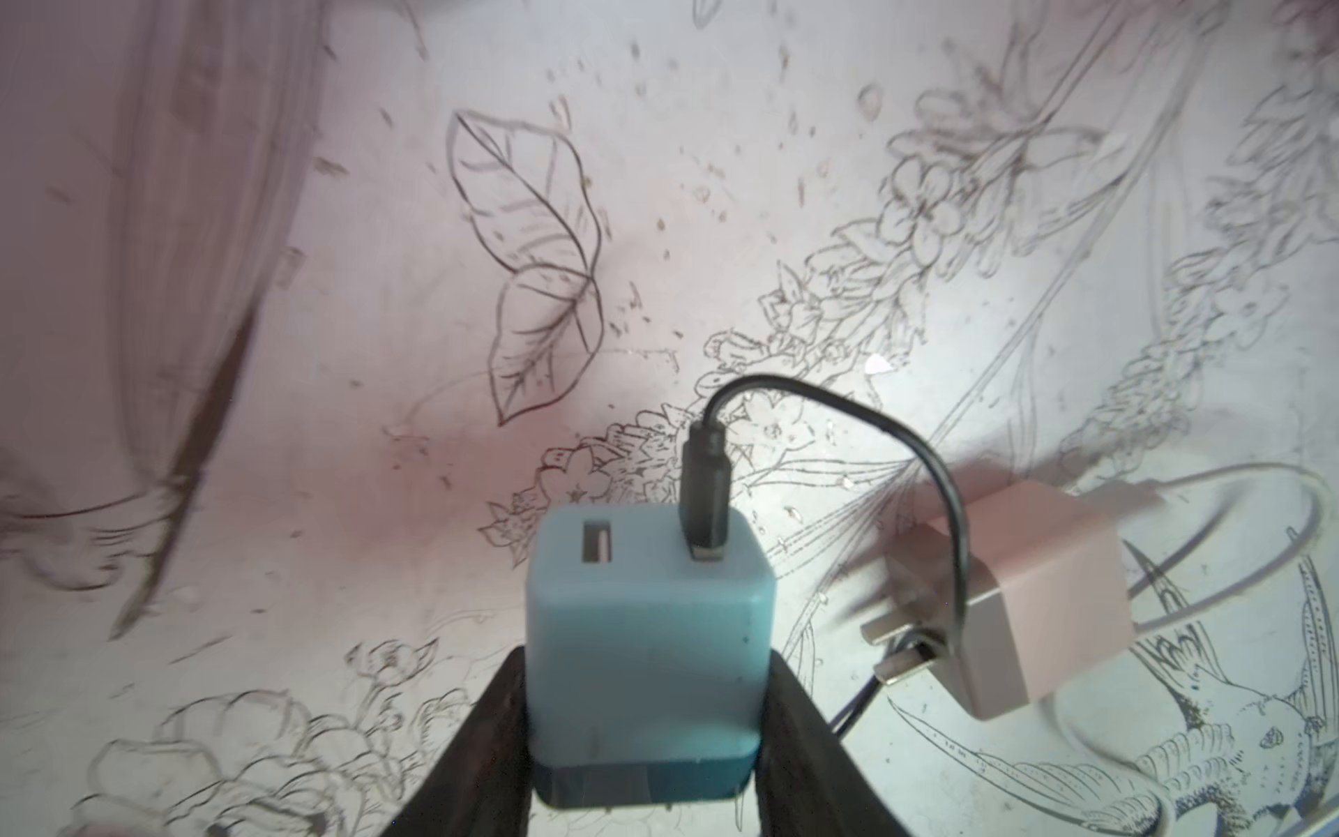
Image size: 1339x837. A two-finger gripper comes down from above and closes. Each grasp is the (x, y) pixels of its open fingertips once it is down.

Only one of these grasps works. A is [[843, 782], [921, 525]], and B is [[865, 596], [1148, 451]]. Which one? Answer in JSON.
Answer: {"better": "B", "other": "finger_hits_object"}

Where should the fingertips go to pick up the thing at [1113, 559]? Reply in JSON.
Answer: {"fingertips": [[914, 713], [1036, 443]]}

